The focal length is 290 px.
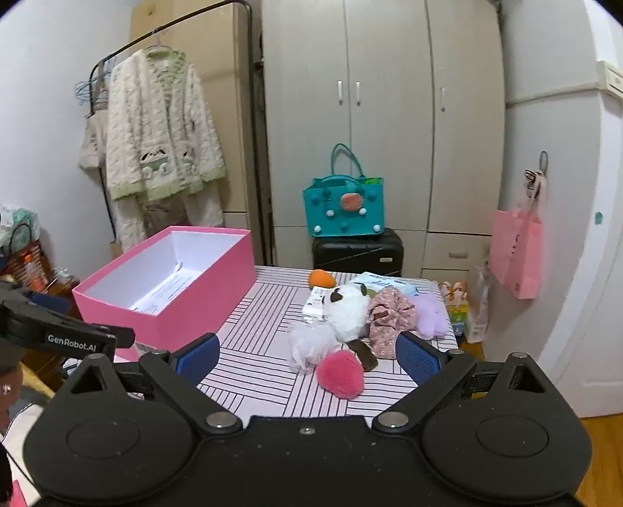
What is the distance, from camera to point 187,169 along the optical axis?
1111 millimetres

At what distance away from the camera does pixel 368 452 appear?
4.8cm

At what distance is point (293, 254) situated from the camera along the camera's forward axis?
1366mm

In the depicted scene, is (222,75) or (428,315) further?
(222,75)

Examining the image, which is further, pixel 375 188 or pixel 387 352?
pixel 375 188

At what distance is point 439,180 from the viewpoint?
3.658 feet

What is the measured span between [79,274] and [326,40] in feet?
5.415

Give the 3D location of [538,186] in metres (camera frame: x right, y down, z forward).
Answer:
(0.787, -0.288, 0.720)

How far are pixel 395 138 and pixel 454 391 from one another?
120.0cm

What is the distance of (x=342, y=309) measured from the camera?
0.404 m

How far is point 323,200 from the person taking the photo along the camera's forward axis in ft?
3.456

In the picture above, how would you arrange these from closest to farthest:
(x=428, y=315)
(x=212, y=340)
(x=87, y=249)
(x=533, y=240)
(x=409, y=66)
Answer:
(x=212, y=340) < (x=428, y=315) < (x=533, y=240) < (x=409, y=66) < (x=87, y=249)

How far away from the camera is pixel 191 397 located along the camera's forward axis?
63 millimetres

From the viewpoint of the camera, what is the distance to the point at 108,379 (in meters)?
0.064

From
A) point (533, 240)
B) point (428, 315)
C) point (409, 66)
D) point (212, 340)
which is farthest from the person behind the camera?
point (409, 66)

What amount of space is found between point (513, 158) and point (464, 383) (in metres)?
1.315

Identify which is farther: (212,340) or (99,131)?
(99,131)

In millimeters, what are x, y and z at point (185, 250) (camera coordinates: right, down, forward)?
(-264, -46, 598)

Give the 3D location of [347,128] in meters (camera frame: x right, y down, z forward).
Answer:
(0.169, -0.583, 1.081)

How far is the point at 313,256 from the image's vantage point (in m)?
1.137

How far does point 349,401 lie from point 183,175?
43.37 inches

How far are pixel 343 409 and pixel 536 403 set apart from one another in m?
0.282

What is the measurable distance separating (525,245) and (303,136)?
0.944m
